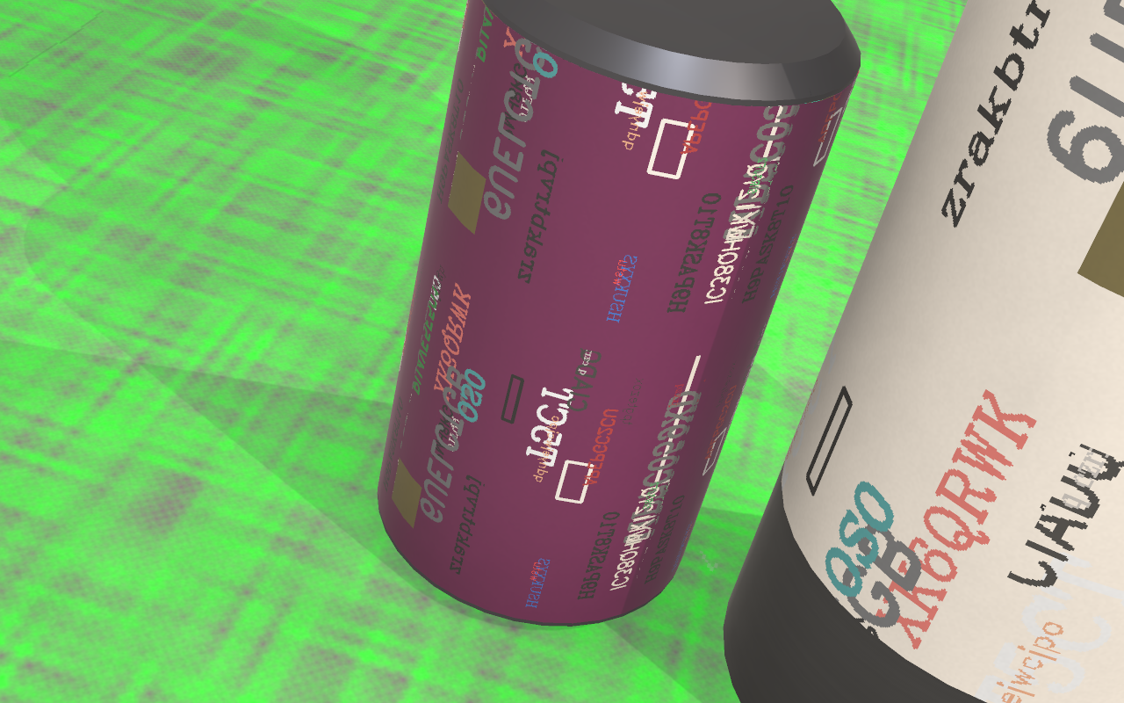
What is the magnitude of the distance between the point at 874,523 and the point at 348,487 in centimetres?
11.7

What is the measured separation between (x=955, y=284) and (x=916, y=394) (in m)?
0.020

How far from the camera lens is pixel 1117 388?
7.70 inches

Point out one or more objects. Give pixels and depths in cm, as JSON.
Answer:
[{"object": "can", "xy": [599, 286], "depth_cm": 22.7}]

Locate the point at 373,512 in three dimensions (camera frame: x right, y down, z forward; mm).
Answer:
(-39, 34, 293)

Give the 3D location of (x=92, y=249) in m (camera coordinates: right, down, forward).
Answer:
(-0.116, -0.025, 0.347)

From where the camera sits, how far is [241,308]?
34.0cm

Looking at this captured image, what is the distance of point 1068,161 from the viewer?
189 millimetres

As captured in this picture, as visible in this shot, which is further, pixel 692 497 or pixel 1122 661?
pixel 692 497

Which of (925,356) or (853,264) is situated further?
(853,264)

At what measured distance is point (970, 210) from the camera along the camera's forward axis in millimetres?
205

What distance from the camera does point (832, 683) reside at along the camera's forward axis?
247 mm

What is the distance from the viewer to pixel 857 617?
0.239 metres

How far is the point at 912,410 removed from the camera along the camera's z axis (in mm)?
220

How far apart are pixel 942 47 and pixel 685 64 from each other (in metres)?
0.420

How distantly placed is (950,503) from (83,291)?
211mm

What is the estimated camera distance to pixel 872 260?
235 millimetres

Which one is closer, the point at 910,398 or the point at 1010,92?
the point at 1010,92
